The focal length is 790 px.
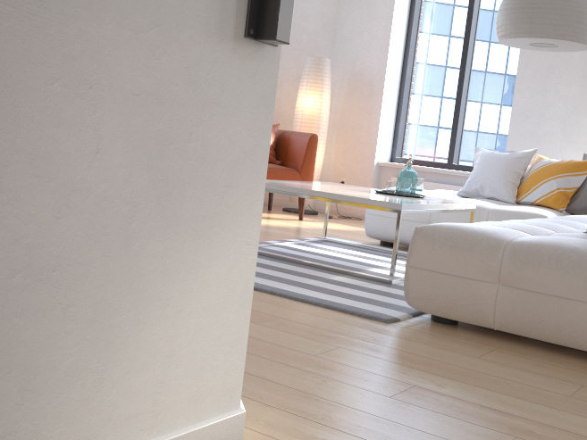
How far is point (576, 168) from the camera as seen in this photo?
584 centimetres

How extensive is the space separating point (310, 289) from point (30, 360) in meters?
2.60

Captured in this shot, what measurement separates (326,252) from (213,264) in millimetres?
3583

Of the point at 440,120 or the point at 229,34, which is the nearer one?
the point at 229,34

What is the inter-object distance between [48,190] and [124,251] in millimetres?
213

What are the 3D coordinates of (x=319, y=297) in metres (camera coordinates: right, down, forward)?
(0.12, 0.36, 3.65)

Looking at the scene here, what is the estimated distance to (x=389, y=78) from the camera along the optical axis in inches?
314

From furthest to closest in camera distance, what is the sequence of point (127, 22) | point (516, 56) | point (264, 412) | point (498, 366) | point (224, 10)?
point (516, 56) → point (498, 366) → point (264, 412) → point (224, 10) → point (127, 22)

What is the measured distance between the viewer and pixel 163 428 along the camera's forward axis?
1.58 m

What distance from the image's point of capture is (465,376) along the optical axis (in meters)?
2.68

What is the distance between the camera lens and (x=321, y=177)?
833 centimetres

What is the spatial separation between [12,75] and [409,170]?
13.4 feet

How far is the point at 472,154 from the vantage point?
26.0ft

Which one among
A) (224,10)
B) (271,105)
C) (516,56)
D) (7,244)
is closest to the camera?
(7,244)

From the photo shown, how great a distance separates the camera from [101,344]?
140 cm

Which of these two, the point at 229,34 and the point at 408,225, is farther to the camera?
the point at 408,225

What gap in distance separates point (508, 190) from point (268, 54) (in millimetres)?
4628

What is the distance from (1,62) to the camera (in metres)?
1.14

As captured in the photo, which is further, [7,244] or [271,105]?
[271,105]

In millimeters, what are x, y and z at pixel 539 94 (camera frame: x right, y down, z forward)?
(2171, -1116, 7091)

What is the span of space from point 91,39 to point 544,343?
8.53 ft

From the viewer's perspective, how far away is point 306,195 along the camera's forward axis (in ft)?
14.9

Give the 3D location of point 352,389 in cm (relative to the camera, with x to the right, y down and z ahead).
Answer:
(17, 50, 238)
